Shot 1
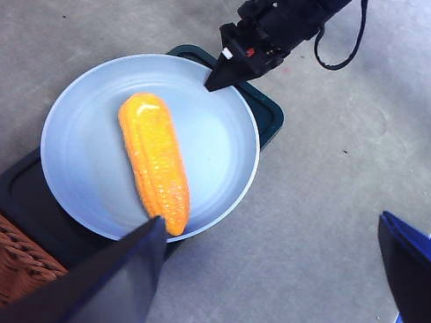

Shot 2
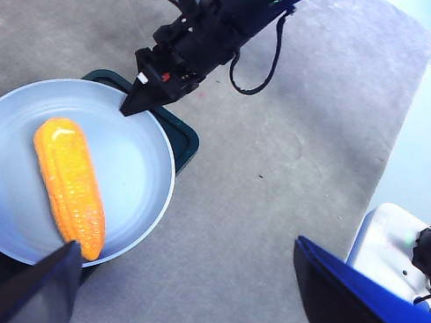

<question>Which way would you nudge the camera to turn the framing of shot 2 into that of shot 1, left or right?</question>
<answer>left</answer>
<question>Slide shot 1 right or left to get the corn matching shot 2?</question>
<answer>left</answer>
